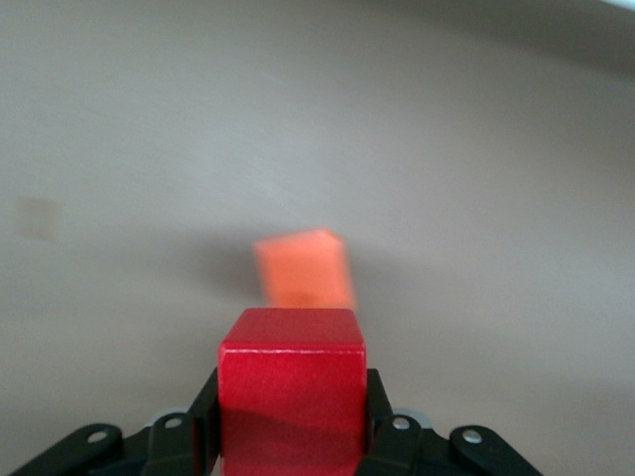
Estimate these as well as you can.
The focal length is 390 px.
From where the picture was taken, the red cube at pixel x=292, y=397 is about 12.8cm away.
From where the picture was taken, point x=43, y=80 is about 27.1cm away.
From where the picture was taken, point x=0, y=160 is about 27.1cm away.
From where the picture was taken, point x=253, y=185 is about 28.9cm away.
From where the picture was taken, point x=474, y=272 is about 30.9cm away.
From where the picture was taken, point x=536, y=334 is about 31.7cm away.
